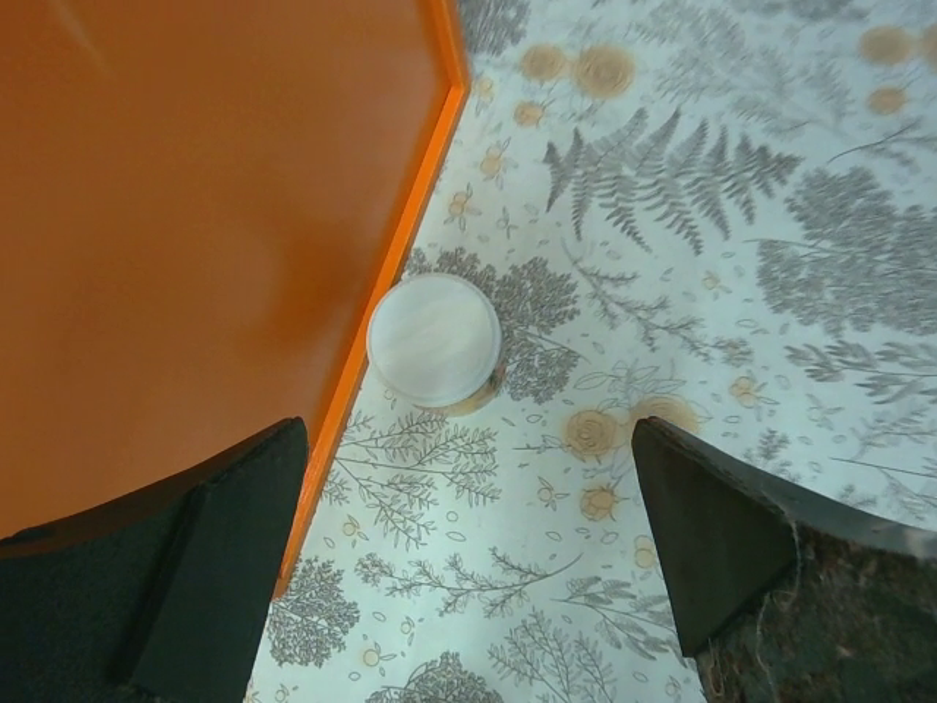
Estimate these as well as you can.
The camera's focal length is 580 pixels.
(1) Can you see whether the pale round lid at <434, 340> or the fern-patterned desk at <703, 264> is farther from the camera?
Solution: The fern-patterned desk.
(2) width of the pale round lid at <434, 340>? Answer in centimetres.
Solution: 6.6 cm.
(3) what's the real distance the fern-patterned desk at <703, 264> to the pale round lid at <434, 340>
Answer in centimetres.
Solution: 17.8 cm.
